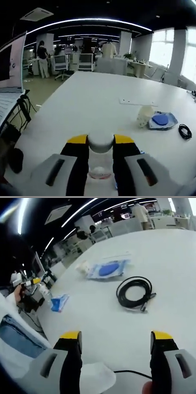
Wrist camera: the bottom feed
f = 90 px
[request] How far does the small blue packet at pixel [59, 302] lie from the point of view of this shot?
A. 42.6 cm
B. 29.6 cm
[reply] A
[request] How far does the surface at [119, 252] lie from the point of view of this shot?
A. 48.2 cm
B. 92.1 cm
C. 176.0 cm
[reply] A
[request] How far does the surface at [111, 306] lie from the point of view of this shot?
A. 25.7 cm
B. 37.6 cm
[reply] A
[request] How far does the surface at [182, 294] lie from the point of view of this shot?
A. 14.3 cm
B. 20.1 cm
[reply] A
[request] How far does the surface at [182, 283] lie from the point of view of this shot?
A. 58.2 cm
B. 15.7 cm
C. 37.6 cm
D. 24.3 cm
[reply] B
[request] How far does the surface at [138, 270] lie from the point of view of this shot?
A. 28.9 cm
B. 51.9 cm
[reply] A
